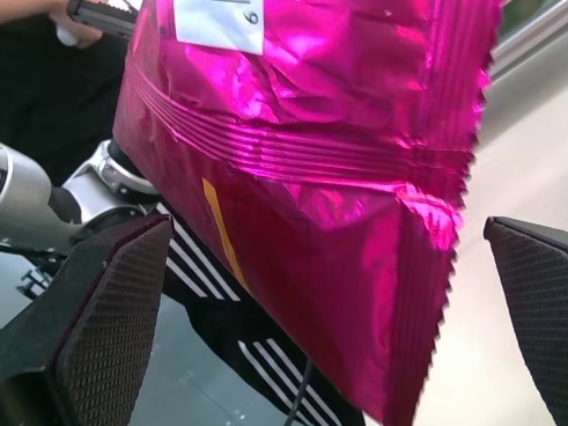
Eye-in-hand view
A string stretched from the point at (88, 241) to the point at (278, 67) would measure 1.9 inches.
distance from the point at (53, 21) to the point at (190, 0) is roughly 26.5 inches
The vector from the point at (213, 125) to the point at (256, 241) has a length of 1.2 inches.
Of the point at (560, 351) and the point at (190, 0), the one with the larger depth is the point at (190, 0).
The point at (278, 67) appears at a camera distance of 3.6 inches.
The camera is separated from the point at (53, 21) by 25.7 inches.
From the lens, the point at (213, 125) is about 4.3 inches away.
